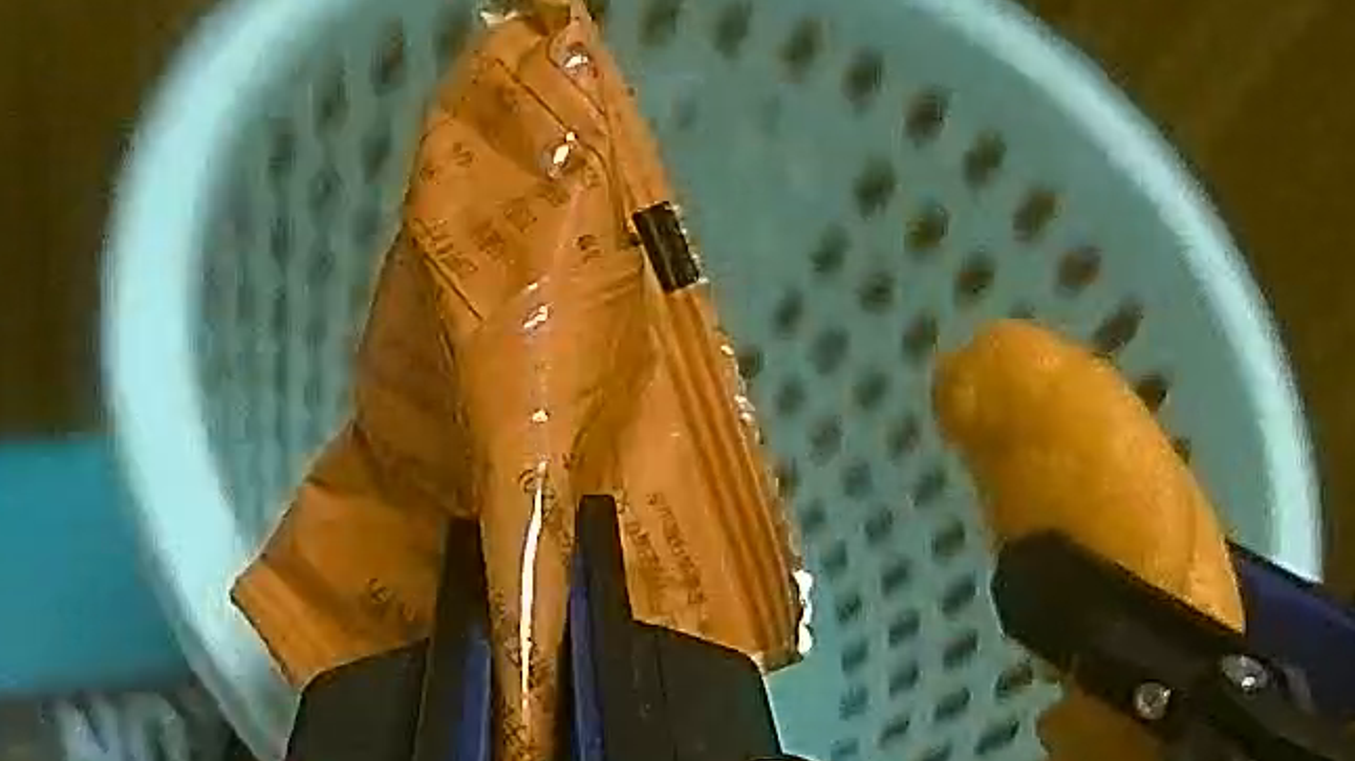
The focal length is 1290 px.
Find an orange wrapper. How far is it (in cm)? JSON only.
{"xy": [542, 342], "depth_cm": 11.5}
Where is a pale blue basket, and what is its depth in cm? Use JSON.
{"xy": [892, 154], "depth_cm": 36.6}
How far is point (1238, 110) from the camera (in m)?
0.437
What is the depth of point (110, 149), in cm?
52.5
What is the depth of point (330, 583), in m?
0.129
